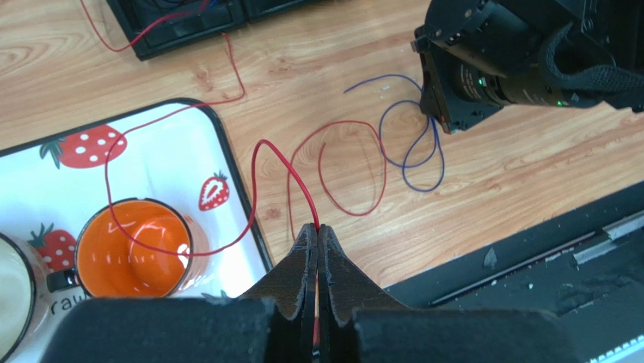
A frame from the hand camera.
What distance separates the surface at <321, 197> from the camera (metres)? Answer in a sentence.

The z-distance from the camera to the surface at <321, 197> is 0.387 metres.

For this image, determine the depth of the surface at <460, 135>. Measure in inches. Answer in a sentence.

Looking through the camera, the surface at <460, 135> is about 16.5 inches away.

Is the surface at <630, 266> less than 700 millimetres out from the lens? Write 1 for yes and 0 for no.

1

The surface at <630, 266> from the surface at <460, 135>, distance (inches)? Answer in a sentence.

In the real scene, the surface at <630, 266> and the surface at <460, 135> are separated by 9.9 inches, point to point.

